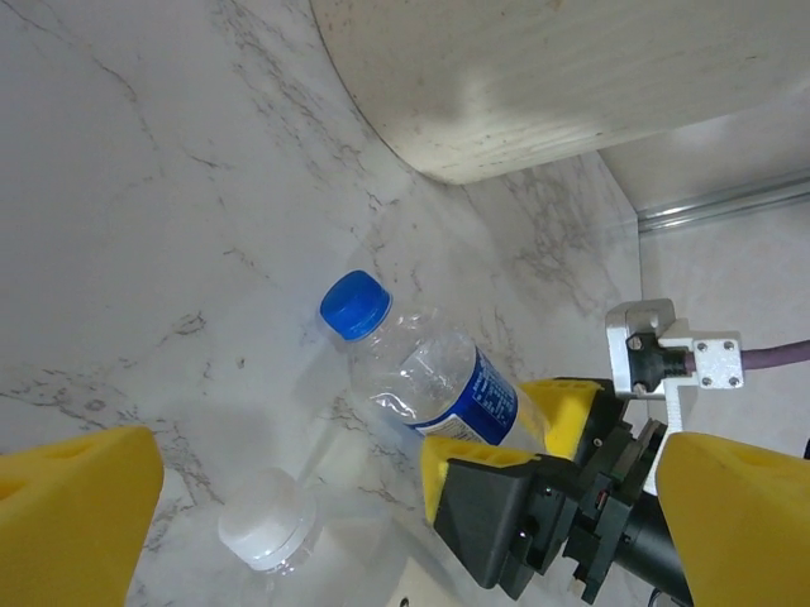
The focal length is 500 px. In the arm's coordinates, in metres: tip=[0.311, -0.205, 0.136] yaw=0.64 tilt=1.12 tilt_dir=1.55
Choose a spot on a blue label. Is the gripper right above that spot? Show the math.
Blue label: at (485, 405)
Where the gripper would land: (125, 445)
Error right in the picture ≈ 0.141 m
Error up in the picture ≈ 0.021 m
Picture right, in the arm's axes = (cos(yaw), sin(yaw)) = (cos(0.64), sin(0.64)) = (0.802, 0.597)
Picture up, in the arm's axes = (-sin(yaw), cos(yaw)) = (-0.597, 0.802)
Move = error right × picture right + error up × picture up = 0.141 × (0.802, 0.597) + 0.021 × (-0.597, 0.802) = (0.101, 0.101) m
New position = tip + move = (0.311, -0.205) + (0.101, 0.101) = (0.412, -0.104) m
Distance to move = √(0.101² + 0.101²) = 0.143 m
Lined up (within 0.02 m)? 0.143 ≥ 0.02, so no
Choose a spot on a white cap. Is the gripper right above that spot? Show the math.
White cap: at (268, 519)
Where the gripper would land: (125, 445)
Error right in the picture ≈ 0.033 m
Error up in the picture ≈ -0.023 m
Picture right, in the arm's axes = (cos(yaw), sin(yaw)) = (cos(0.64), sin(0.64)) = (0.802, 0.597)
Picture up, in the arm's axes = (-sin(yaw), cos(yaw)) = (-0.597, 0.802)
Move = error right × picture right + error up × picture up = 0.033 × (0.802, 0.597) + (-0.023) × (-0.597, 0.802) = (0.040, 0.001) m
New position = tip + move = (0.311, -0.205) + (0.040, 0.001) = (0.351, -0.204) m
Distance to move = √(0.040² + 0.001²) = 0.040 m
Lined up (within 0.02 m)? 0.040 ≥ 0.02, so no
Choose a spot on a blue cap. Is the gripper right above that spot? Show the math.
Blue cap: at (356, 304)
Where the gripper would land: (125, 445)
Error right in the picture ≈ 0.077 m
Error up in the picture ≈ 0.063 m
Picture right, in the arm's axes = (cos(yaw), sin(yaw)) = (cos(0.64), sin(0.64)) = (0.802, 0.597)
Picture up, in the arm's axes = (-sin(yaw), cos(yaw)) = (-0.597, 0.802)
Move = error right × picture right + error up × picture up = 0.077 × (0.802, 0.597) + 0.063 × (-0.597, 0.802) = (0.024, 0.096) m
New position = tip + move = (0.311, -0.205) + (0.024, 0.096) = (0.335, -0.109) m
Distance to move = √(0.024² + 0.096²) = 0.099 m
Lined up (within 0.02 m)? 0.099 ≥ 0.02, so no
